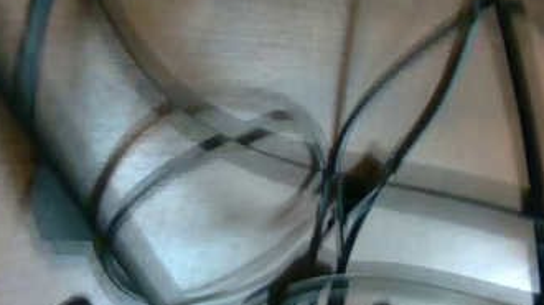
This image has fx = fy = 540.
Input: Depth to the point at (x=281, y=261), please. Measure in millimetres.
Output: 237
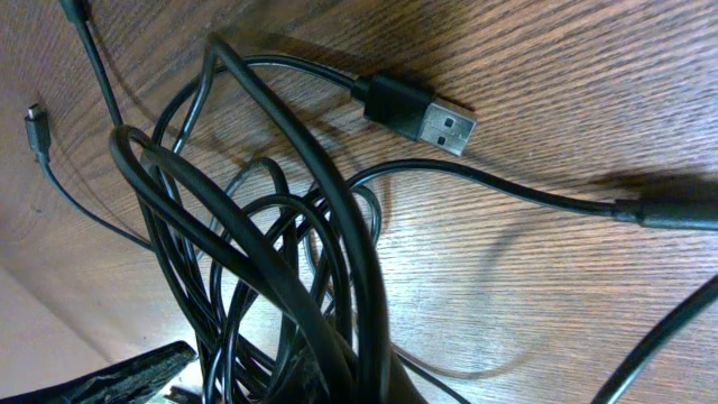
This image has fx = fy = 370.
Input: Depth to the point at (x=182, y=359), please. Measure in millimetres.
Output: 131
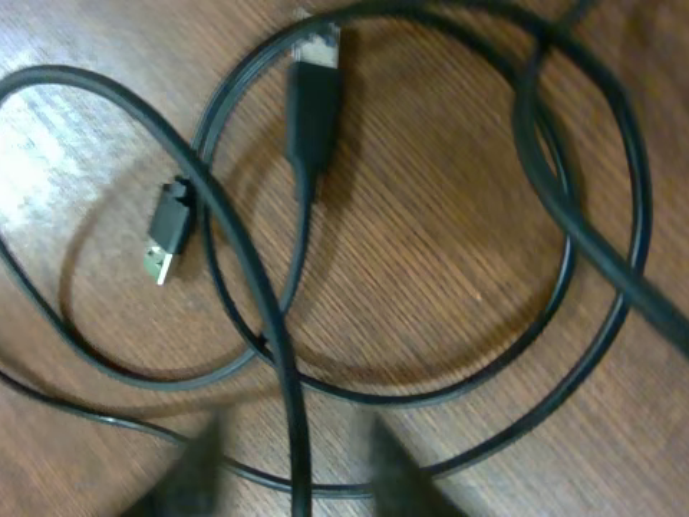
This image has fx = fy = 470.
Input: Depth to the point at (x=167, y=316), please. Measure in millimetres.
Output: 153
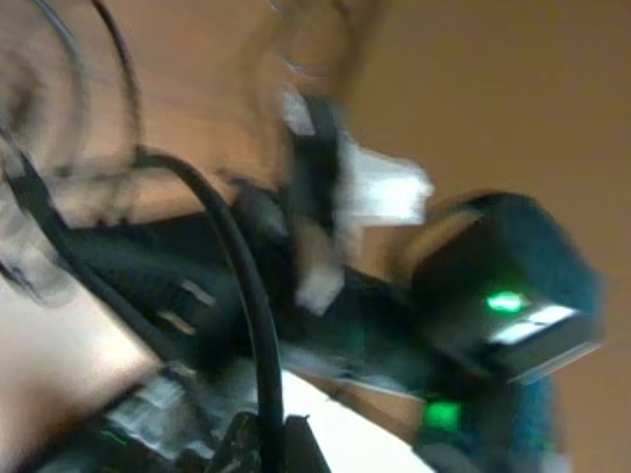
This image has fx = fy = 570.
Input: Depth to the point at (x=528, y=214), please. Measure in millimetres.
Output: 262
